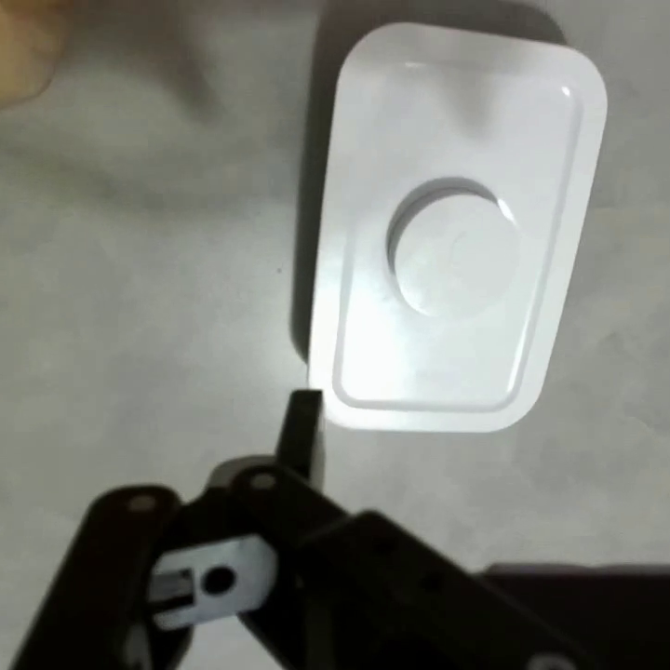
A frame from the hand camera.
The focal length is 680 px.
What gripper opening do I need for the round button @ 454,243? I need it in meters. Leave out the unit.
0.051

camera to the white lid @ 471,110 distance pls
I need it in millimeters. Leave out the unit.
259

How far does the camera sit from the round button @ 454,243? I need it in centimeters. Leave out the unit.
26.6

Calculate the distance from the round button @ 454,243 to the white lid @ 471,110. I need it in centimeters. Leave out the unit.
5.0

